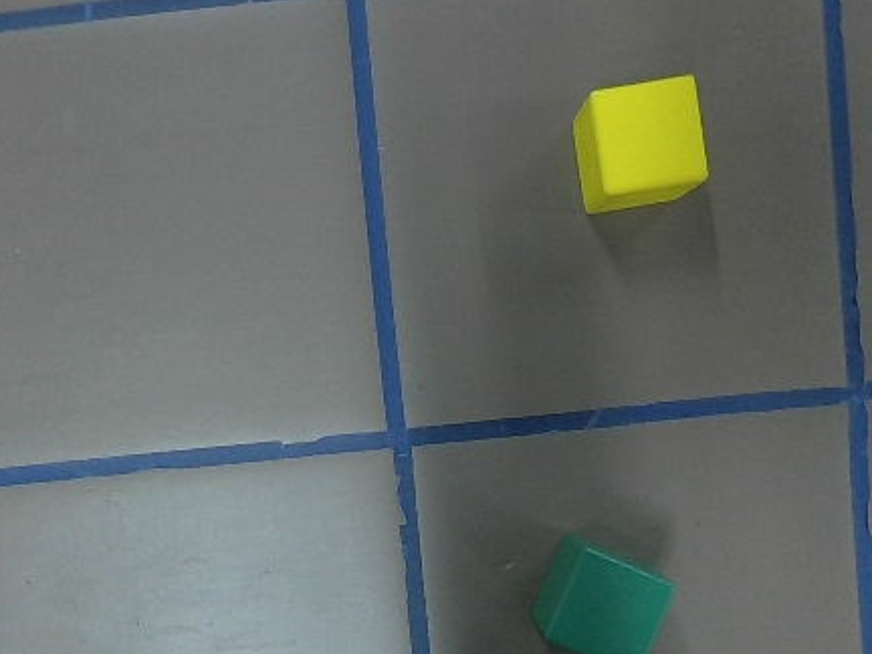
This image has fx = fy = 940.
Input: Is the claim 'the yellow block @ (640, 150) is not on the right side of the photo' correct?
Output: no
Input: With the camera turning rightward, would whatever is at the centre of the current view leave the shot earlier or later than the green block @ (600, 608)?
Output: earlier
